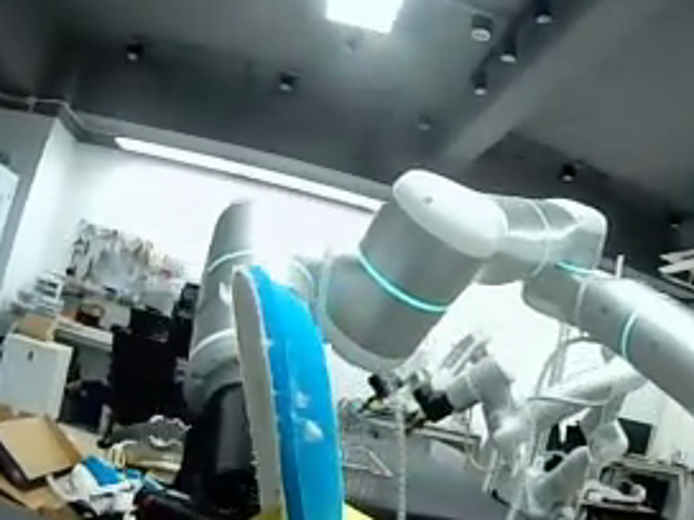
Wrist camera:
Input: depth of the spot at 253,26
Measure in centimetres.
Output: 393.3 cm
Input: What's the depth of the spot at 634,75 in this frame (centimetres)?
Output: 325.2 cm
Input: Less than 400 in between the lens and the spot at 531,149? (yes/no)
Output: Yes
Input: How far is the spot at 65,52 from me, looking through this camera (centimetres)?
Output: 457.6 cm
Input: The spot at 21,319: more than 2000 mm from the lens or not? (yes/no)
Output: Yes
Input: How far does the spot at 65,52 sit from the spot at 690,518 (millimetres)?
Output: 8280 mm
